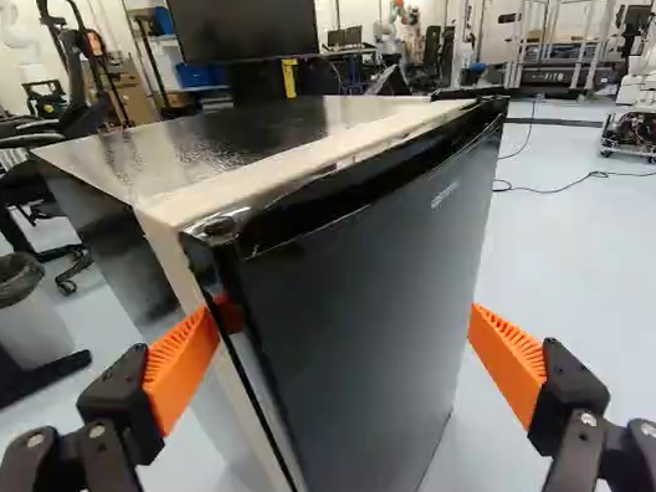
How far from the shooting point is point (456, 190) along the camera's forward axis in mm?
321

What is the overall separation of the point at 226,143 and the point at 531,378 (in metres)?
0.291

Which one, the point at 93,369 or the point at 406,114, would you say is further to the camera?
the point at 93,369

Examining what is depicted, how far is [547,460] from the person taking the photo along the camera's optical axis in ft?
2.148

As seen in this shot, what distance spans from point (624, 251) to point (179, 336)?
6.250 feet

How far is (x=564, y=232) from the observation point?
1494mm

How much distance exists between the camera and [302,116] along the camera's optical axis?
0.381m

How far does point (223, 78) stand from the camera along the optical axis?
4.133 metres

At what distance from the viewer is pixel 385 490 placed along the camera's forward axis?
455 mm

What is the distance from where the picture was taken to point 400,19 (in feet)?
16.301

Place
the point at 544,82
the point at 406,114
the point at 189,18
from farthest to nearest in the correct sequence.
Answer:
the point at 544,82
the point at 189,18
the point at 406,114

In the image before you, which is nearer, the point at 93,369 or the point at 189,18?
the point at 93,369

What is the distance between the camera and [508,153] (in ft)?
8.832

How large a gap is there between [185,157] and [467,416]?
0.896 m

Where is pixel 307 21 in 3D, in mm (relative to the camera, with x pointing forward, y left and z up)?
(3284, 222, 2480)

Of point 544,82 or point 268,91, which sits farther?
point 544,82

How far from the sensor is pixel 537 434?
109 millimetres

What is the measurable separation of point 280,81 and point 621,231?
3684 mm

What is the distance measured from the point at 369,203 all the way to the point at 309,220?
5.0 centimetres

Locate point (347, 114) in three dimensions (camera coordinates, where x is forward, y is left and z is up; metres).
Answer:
(0.368, -0.025, 0.163)

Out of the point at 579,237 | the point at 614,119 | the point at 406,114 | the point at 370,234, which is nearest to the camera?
the point at 370,234

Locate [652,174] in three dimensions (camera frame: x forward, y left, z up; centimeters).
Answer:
(197.4, -244.2, 53.9)

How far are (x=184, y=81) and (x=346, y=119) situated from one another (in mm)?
4747
